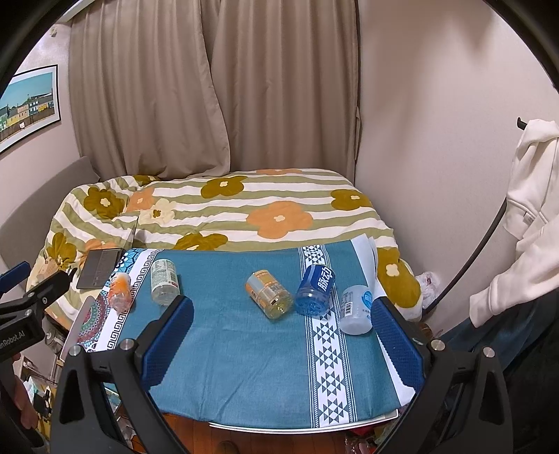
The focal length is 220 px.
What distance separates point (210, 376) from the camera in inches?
11.61

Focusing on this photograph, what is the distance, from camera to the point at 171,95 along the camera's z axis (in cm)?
107.6

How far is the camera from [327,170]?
143.6cm

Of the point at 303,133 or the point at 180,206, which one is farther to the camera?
the point at 303,133

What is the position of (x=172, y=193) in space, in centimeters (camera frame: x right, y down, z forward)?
(-66.1, -27.2, 118.8)

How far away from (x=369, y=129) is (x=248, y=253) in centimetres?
117.9

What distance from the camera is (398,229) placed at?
1026 millimetres

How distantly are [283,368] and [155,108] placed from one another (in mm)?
1661

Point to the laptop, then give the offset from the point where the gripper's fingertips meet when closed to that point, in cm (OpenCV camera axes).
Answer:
[101,262], offset (-83.9, 7.9, 61.8)

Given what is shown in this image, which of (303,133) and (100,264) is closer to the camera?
(100,264)

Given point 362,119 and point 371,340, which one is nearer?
point 371,340

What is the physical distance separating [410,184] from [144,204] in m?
1.499

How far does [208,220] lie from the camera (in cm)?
99.2

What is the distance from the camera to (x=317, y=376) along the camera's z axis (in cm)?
29.7

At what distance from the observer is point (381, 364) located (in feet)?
0.971

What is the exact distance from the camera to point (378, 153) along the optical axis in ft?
3.720

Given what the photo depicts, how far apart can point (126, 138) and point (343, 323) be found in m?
1.777

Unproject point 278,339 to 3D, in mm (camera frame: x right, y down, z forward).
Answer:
(-2, 184, 356)
